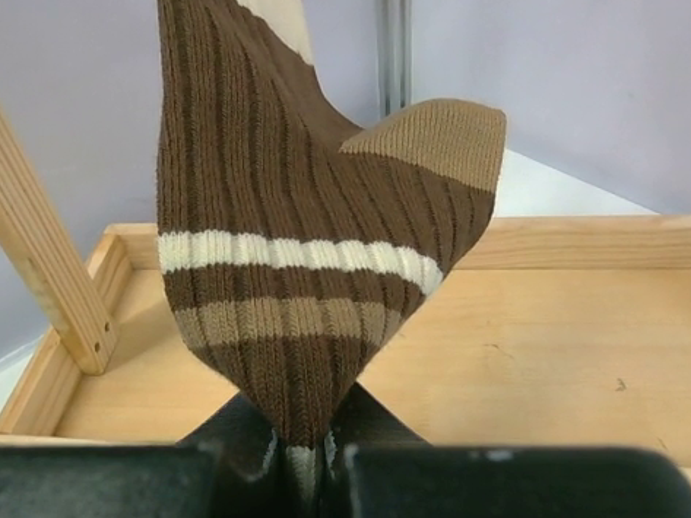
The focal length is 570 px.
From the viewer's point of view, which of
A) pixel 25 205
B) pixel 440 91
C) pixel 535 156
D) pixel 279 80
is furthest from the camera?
pixel 440 91

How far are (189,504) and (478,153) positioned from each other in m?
0.126

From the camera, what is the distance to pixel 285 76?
121 mm

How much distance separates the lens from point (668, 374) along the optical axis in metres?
0.423

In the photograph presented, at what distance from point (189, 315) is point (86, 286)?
388 millimetres

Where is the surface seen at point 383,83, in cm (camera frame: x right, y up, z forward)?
(4.8, 22.6, 74.3)

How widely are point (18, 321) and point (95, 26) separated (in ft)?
0.946

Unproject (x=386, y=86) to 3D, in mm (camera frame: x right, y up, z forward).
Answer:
(52, 222, 743)

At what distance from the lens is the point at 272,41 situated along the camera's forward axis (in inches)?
4.81

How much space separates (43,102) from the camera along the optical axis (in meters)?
0.468

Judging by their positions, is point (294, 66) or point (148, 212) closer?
point (294, 66)

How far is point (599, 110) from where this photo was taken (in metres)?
0.574

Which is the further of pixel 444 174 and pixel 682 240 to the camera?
pixel 682 240

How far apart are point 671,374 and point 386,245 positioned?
1.309 ft

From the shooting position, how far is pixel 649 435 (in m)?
0.389

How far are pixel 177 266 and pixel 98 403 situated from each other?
40.1 cm

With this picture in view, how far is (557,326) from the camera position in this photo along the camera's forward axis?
1.515 ft

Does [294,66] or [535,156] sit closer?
[294,66]

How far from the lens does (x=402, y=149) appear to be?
0.132 meters

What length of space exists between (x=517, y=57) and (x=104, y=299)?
0.481 m

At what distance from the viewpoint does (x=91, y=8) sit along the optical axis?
0.461 m

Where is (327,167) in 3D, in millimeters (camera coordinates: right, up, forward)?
(-4, 18, 114)

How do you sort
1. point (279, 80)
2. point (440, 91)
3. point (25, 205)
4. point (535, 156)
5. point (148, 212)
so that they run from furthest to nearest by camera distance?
point (440, 91), point (535, 156), point (148, 212), point (25, 205), point (279, 80)
